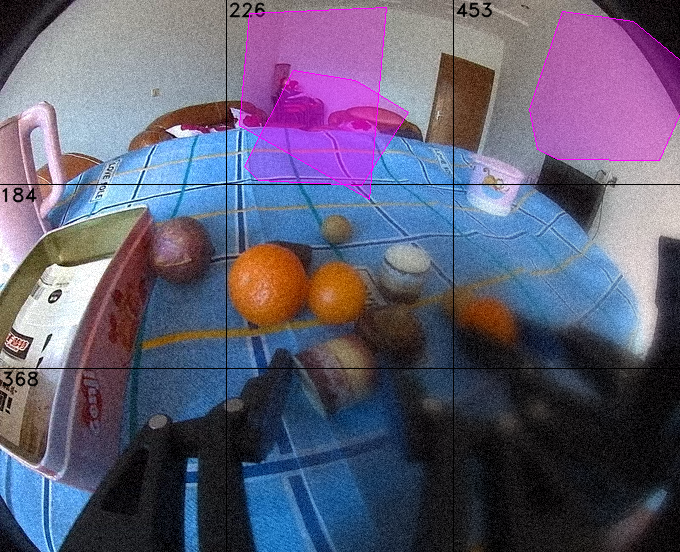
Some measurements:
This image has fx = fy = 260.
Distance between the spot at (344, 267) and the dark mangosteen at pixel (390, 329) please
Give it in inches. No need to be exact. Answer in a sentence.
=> My estimate is 2 inches.
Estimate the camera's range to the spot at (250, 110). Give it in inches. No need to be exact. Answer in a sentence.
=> It's roughly 104 inches from the lens.
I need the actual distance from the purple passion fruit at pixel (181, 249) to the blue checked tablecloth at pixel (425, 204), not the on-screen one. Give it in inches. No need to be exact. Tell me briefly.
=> About 12 inches.
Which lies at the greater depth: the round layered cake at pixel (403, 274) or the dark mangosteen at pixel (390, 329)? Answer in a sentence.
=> The round layered cake, it's more distant.
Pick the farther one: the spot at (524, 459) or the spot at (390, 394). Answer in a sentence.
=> It would be the spot at (390, 394).
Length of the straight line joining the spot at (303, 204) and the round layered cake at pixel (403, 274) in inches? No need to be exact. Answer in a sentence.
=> I'd say 6 inches.
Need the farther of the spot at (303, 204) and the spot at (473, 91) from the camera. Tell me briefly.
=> The spot at (473, 91), by depth.
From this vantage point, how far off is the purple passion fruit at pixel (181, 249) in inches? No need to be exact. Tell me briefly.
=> Around 6 inches.
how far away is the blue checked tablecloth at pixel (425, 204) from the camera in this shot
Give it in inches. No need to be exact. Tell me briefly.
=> Roughly 12 inches from the viewpoint.
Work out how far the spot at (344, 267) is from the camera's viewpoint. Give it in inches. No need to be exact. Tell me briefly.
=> 6 inches from the camera.
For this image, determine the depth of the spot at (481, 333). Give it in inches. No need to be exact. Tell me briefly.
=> 5 inches, roughly.
